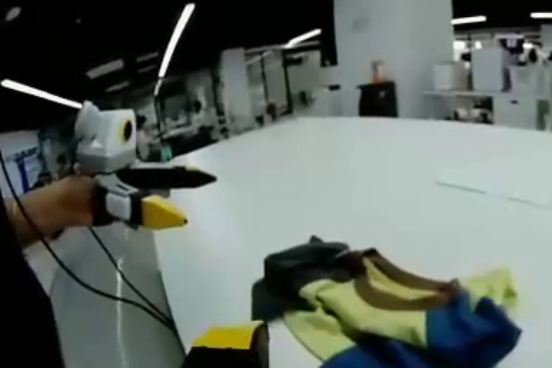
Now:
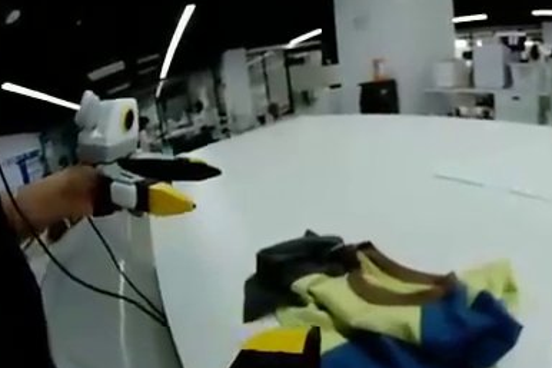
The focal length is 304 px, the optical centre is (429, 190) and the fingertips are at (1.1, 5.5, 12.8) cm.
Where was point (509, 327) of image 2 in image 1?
[509, 331]
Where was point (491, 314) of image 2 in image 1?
[493, 320]
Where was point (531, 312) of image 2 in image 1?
[532, 317]
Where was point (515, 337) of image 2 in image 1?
[515, 340]
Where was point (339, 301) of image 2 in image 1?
[347, 306]
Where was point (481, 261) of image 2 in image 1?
[484, 268]
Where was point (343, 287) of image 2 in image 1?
[351, 292]
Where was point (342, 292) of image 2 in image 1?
[349, 298]
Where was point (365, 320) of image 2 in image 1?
[373, 324]
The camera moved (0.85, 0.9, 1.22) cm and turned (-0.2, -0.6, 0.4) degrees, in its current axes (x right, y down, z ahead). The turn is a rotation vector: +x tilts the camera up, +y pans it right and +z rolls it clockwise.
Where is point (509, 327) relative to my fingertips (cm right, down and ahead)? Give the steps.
In image 1: (509, 331)
Lens distortion: too large to triangulate
Estimated depth ≈ 20.2 cm
Right of the camera ≈ 5.9 cm
Down from the camera ≈ 10.1 cm
Offset = (right, down, depth) - fingertips = (5.9, 10.1, 20.2) - (1.1, 5.5, 12.8) = (4.8, 4.6, 7.4) cm
If I closed now, would that point be between the fingertips? no
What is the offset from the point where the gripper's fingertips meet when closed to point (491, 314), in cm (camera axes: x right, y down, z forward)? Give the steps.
In image 1: (493, 320)
Lens distortion: too large to triangulate
Estimated depth ≈ 21.7 cm
Right of the camera ≈ 4.8 cm
Down from the camera ≈ 9.6 cm
Offset = (right, down, depth) - fingertips = (4.8, 9.6, 21.7) - (1.1, 5.5, 12.8) = (3.7, 4.1, 8.9) cm
If I closed now, would that point be between the fingertips? no
